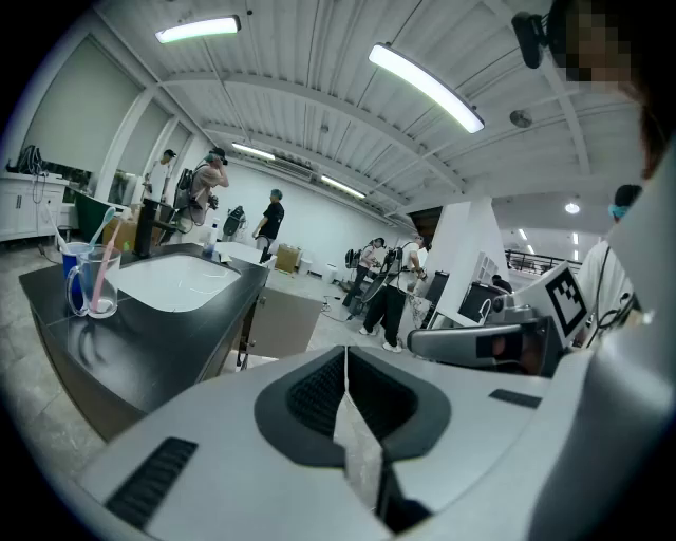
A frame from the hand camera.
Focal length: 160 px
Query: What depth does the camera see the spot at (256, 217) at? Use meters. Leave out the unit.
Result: 4.40
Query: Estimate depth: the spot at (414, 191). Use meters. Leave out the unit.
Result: 3.29
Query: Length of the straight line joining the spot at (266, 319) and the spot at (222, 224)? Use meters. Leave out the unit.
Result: 4.91
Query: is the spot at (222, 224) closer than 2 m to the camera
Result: No
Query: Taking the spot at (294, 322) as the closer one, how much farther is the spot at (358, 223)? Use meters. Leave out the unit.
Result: 4.25
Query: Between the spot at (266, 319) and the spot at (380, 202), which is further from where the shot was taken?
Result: spot at (380, 202)
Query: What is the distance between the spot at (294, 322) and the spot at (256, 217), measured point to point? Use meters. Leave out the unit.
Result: 4.60
